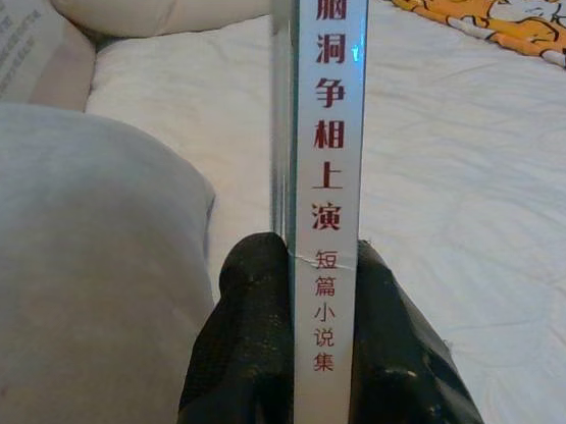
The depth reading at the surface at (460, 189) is 42.7 centimetres.
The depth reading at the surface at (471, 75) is 64.3 centimetres.
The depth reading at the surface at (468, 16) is 83.7 centimetres.
